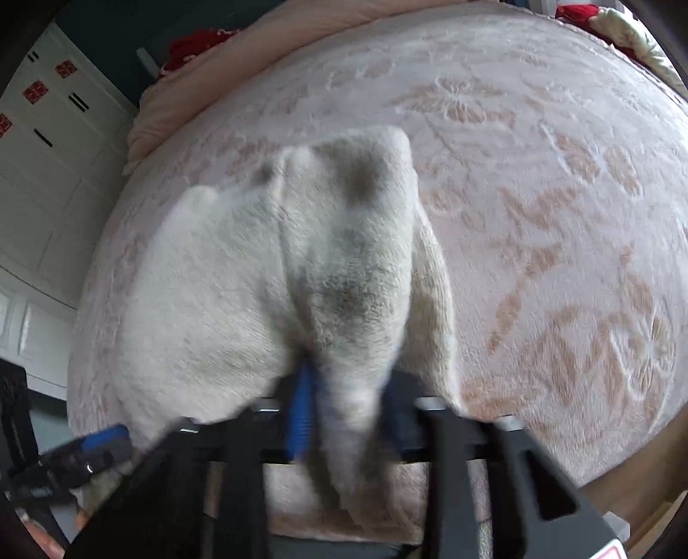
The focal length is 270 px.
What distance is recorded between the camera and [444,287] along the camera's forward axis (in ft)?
0.378

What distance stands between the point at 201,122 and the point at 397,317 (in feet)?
2.567

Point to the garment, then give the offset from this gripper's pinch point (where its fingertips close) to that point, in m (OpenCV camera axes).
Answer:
(215, 301), offset (-0.073, -0.029, 0.008)

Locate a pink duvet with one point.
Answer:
[258,52]

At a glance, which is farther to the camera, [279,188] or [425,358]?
[279,188]

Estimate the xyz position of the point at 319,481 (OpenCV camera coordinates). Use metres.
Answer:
(-0.013, 0.102, 0.114)

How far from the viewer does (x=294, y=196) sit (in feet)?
0.484

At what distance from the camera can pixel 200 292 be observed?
0.469 ft

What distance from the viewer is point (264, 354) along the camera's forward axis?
4.83 inches

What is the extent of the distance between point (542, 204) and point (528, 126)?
10.4cm

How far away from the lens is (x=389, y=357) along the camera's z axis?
103 mm

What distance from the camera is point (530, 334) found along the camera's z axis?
11.8 cm

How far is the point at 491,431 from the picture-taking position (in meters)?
0.066

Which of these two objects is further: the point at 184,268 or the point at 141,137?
the point at 141,137

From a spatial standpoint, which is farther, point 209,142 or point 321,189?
point 209,142

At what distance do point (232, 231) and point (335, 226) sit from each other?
0.072m

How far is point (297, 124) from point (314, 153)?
0.644 feet

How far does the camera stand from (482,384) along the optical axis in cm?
11.9

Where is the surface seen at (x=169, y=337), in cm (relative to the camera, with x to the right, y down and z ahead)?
(-10.5, 2.9, 13.3)
